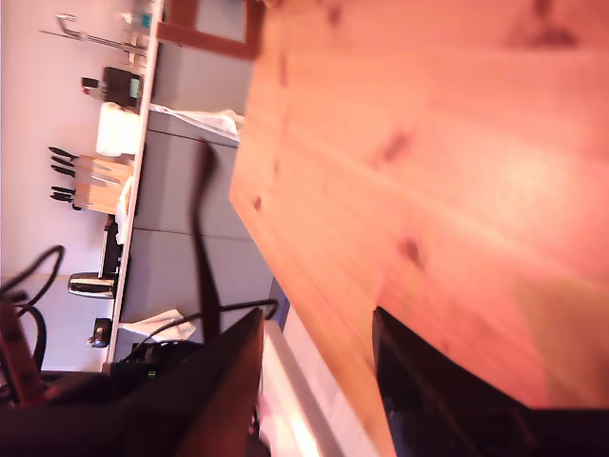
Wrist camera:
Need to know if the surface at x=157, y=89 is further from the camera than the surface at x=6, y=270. No
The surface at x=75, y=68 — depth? 218 centimetres
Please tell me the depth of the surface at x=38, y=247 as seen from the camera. 240 centimetres
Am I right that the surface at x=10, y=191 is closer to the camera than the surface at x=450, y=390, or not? No
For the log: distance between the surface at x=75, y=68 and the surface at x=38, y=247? 99 centimetres
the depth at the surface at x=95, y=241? 249 centimetres
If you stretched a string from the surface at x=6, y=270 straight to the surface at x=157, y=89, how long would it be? 139 centimetres
